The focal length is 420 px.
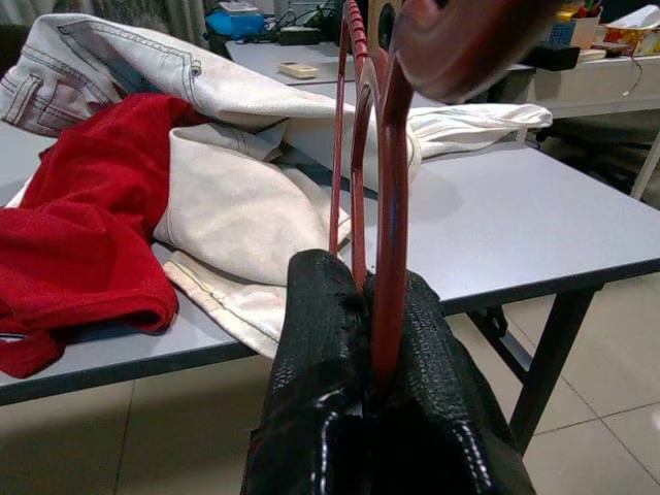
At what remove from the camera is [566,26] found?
3.051 ft

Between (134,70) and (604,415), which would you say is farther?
(604,415)

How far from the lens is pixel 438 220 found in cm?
38.7

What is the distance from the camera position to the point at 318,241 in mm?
279

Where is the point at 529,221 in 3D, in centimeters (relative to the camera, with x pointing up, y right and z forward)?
(2.2, 18.4, 38.7)

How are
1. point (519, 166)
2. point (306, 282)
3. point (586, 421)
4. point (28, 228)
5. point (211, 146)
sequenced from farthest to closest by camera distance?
1. point (586, 421)
2. point (519, 166)
3. point (211, 146)
4. point (28, 228)
5. point (306, 282)

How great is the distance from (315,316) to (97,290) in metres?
0.24

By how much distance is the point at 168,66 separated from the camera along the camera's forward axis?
34.5 cm

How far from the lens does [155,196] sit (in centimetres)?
32.3

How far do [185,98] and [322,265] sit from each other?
31.5 centimetres

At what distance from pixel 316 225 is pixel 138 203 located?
14.0 cm

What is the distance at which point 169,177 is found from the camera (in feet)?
1.03

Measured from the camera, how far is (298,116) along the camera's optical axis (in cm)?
34.8

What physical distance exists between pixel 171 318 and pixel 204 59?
23.6cm

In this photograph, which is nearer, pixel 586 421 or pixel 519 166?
pixel 519 166

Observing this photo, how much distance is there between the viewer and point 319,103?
0.35 meters

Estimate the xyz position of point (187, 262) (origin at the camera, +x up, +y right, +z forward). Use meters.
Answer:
(-0.013, -0.106, 0.299)

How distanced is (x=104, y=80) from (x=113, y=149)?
0.11 meters

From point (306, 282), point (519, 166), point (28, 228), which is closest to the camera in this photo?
point (306, 282)

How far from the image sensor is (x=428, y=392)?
55 millimetres

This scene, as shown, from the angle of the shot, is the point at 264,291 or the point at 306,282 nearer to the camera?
the point at 306,282

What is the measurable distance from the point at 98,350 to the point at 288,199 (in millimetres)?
158

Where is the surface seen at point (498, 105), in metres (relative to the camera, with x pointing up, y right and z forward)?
(0.195, 0.232, 0.577)
